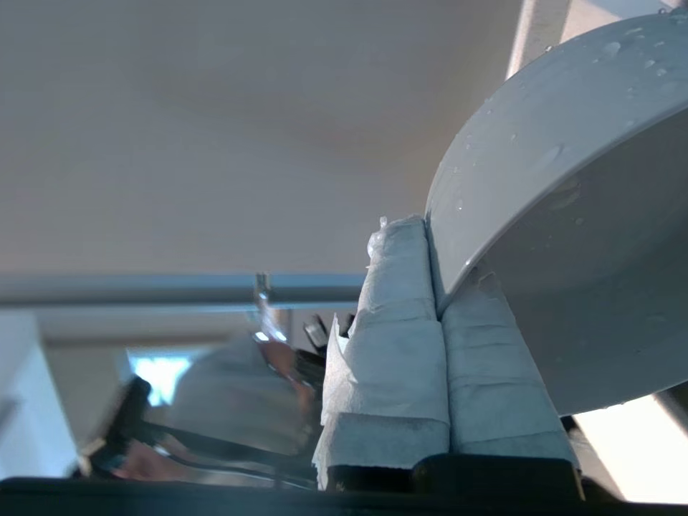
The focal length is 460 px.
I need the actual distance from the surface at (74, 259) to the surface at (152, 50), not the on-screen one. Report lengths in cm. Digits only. 27.1
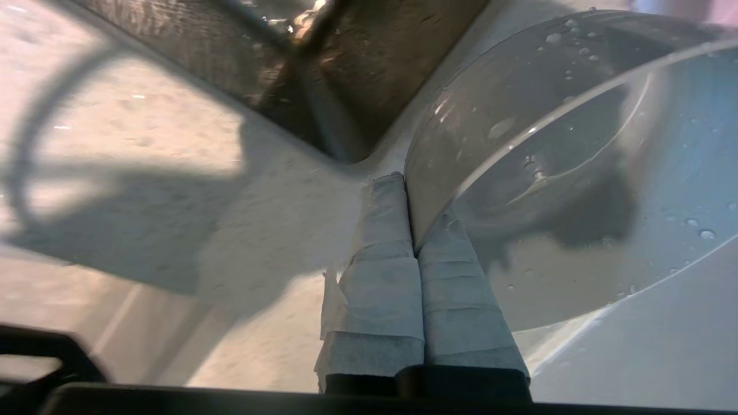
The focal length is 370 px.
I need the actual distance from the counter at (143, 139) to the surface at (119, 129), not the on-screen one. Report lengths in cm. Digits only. 0.9
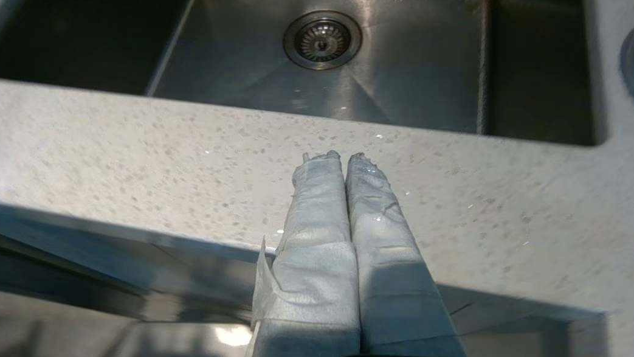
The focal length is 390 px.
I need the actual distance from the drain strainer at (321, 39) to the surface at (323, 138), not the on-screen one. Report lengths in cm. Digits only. 40.4
